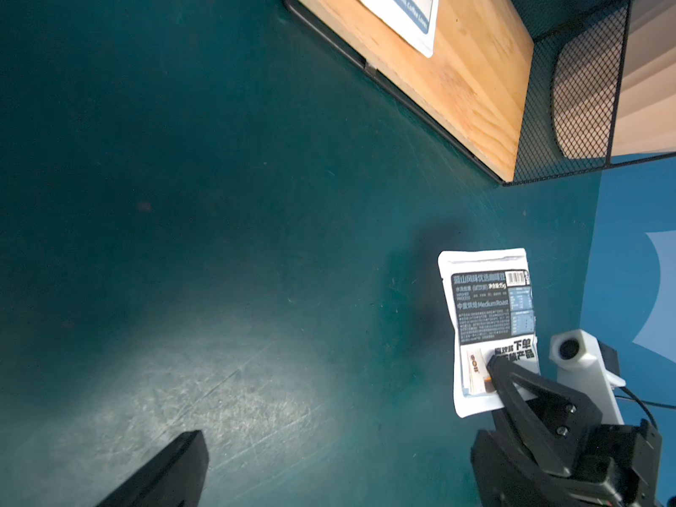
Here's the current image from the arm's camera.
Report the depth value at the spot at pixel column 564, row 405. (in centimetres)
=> Estimated at 20.7 cm.
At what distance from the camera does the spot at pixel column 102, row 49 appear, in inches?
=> About 4.8 in.
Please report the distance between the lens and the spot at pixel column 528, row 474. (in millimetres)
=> Its depth is about 65 mm.
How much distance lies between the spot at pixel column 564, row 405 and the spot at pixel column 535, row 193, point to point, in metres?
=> I get 0.277 m.
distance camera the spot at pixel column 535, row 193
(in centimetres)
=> About 39.0 cm from the camera.
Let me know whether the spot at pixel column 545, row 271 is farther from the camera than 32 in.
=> No.
